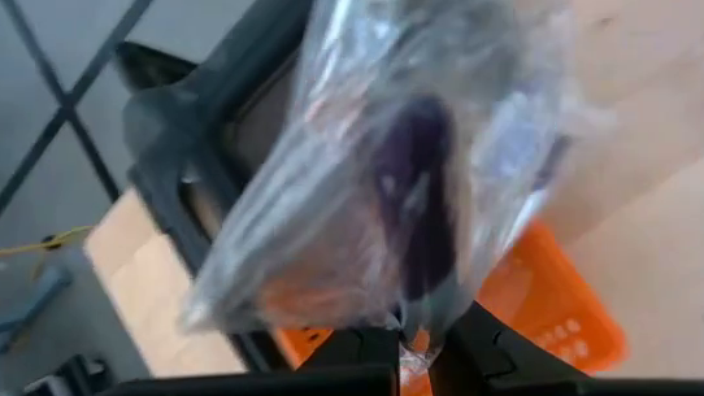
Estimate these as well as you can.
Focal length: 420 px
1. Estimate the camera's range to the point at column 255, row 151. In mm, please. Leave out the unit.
301
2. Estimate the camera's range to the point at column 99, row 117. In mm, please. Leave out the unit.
1641
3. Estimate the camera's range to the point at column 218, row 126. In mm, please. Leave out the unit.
301
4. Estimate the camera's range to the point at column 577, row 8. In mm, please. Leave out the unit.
218
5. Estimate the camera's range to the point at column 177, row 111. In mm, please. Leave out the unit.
268
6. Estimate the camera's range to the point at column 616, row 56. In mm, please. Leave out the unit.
210
